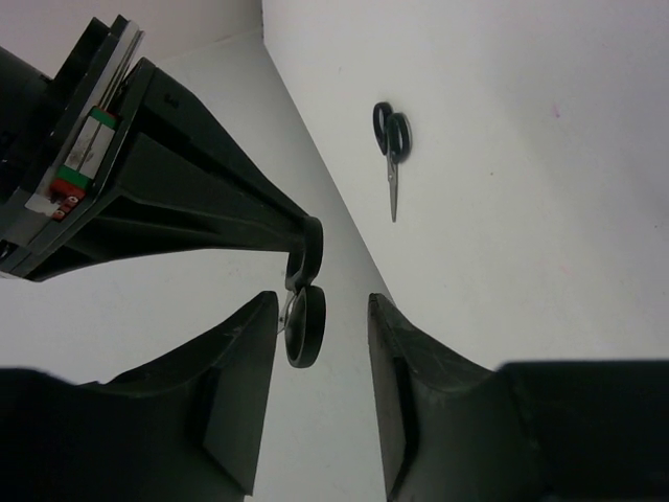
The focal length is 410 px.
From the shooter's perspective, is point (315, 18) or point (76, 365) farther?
point (76, 365)

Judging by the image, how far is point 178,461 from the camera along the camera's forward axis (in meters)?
0.063

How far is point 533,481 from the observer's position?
30 millimetres

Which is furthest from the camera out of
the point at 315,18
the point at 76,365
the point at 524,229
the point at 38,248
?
the point at 76,365

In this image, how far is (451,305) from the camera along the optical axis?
0.471 meters

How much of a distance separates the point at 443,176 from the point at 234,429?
1.121 ft

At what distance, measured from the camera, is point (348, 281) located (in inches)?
28.48

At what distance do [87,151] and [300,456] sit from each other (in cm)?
62.6

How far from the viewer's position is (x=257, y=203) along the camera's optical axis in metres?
0.157

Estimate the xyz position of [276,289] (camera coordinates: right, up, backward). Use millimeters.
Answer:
(-105, -56, -707)

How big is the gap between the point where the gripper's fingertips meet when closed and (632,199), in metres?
0.190

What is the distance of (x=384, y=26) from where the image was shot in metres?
0.381

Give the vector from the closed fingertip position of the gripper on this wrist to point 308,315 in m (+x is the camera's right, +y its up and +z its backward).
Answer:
(-0.005, -0.005, -0.001)

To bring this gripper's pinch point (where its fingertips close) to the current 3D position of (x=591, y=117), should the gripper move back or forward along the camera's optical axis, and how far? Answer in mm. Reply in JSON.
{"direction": "forward", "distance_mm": 78}

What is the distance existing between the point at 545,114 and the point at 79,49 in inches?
9.76

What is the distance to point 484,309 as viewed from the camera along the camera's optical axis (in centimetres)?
40.7

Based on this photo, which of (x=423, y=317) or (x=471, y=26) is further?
(x=423, y=317)

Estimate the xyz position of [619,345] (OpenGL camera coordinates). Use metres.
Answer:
(0.188, -0.059, -0.269)

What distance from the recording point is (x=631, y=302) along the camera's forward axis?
248 millimetres

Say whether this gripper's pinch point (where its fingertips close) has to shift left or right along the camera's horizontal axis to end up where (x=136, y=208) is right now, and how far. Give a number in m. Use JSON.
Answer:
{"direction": "left", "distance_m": 0.065}

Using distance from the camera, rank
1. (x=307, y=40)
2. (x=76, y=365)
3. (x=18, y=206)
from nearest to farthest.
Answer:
(x=18, y=206) → (x=307, y=40) → (x=76, y=365)

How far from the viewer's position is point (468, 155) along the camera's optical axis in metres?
0.339

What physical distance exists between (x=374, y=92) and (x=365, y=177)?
5.42 inches

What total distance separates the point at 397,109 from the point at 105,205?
347 mm

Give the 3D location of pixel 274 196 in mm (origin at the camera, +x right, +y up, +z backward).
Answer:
(-25, 24, -164)

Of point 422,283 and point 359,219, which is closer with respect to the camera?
point 422,283

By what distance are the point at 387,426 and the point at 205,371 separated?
0.040m
